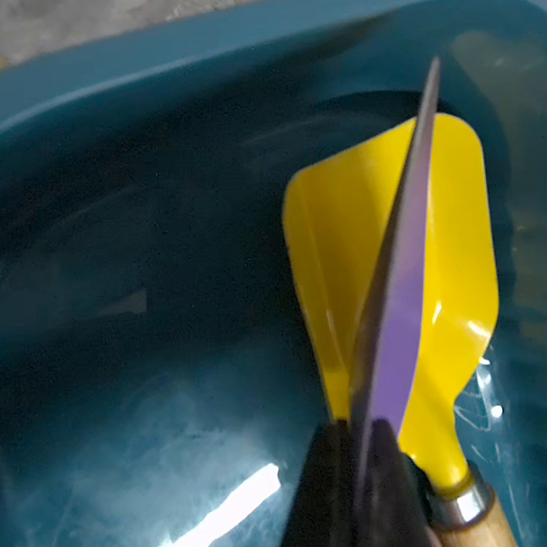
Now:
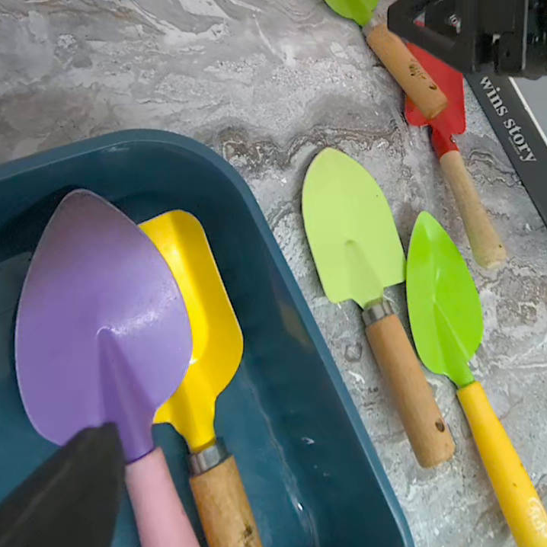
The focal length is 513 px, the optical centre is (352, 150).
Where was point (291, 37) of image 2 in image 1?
out of view
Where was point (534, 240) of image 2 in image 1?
out of view
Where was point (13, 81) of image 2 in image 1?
out of view
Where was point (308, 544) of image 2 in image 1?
out of view
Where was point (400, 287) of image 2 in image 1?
out of view
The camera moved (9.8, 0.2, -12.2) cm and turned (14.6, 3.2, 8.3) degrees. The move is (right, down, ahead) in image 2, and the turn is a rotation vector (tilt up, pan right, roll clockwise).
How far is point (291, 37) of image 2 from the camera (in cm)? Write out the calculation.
Match in image 1: out of view, so can't triangulate
Depth ≈ 37.5 cm
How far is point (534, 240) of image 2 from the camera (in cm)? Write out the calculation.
Match in image 1: out of view, so can't triangulate
Depth ≈ 45.8 cm
